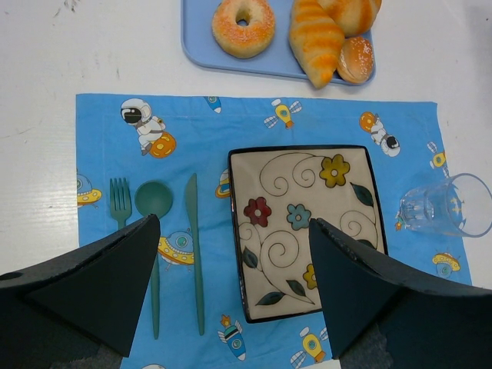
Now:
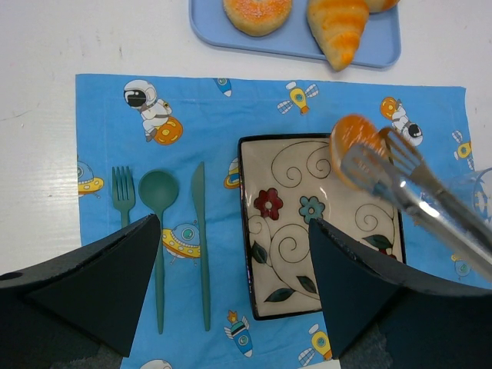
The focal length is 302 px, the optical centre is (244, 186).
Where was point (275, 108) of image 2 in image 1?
[262, 123]
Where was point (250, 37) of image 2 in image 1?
[237, 59]
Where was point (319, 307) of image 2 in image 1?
[309, 309]
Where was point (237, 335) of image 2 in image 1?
[231, 339]
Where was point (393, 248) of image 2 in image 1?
hidden
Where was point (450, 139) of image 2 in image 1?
[425, 150]
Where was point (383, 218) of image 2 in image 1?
[367, 224]
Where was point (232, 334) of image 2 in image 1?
[225, 337]
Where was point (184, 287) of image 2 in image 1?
[178, 293]
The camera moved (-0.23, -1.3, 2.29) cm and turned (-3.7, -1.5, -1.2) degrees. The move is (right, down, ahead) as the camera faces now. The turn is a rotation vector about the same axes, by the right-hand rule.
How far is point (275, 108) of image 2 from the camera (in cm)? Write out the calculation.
Match in image 1: (262, 123)
Lens distortion: small
With the camera's turn undone = (262, 123) rotated by (3.7, 1.5, 1.2) degrees = (272, 103)
Parallax in y = 103 - 108 = -5 px, too small to triangulate
Estimated depth ~ 38.2 cm
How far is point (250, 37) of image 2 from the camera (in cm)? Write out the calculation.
Match in image 1: (237, 59)
Lens distortion: small
With the camera's turn undone = (237, 59) rotated by (3.7, 1.5, 1.2) degrees = (248, 35)
Parallax in x = 248 - 250 = -2 px, too small to triangulate
Estimated depth ~ 38.3 cm
